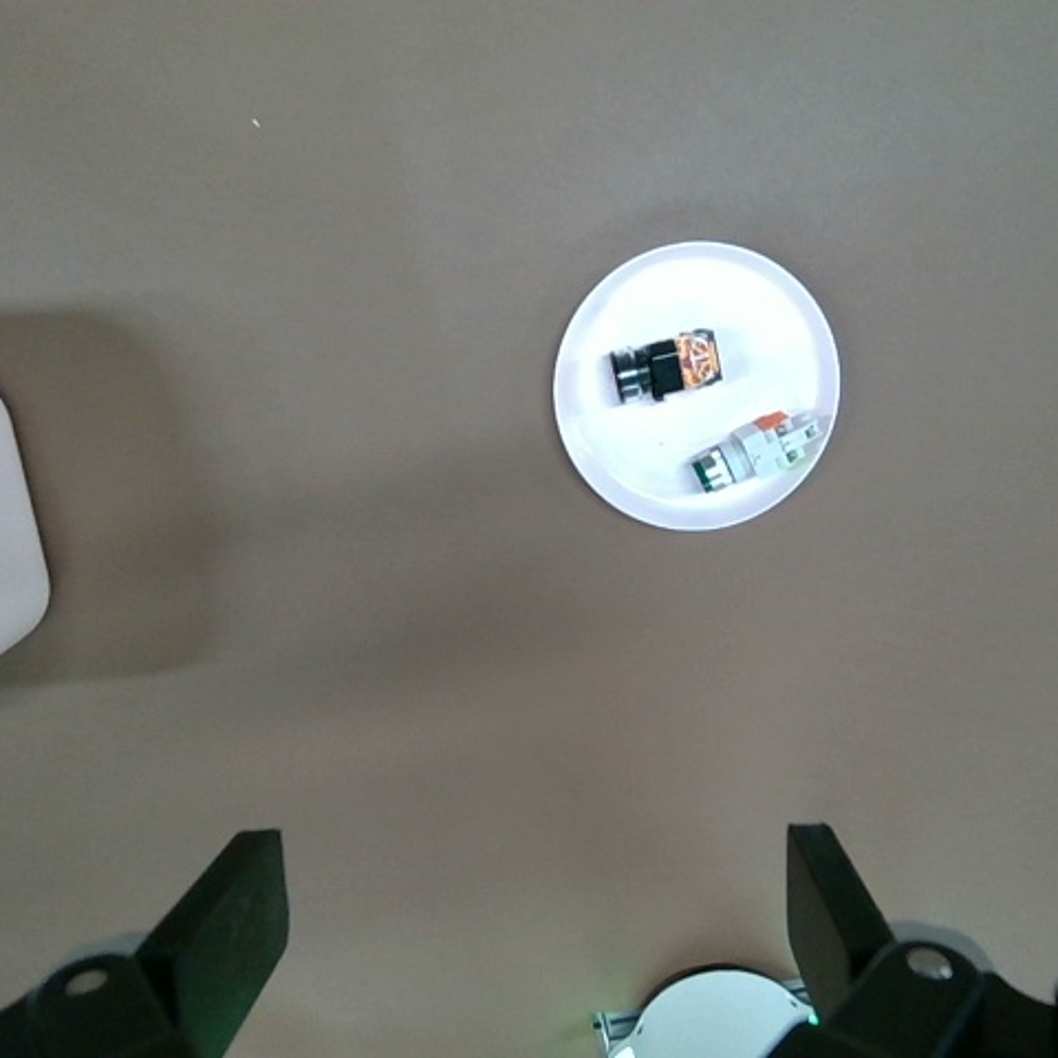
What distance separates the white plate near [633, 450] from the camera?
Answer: roughly 57.1 cm
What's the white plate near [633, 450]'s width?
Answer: roughly 18.4 cm
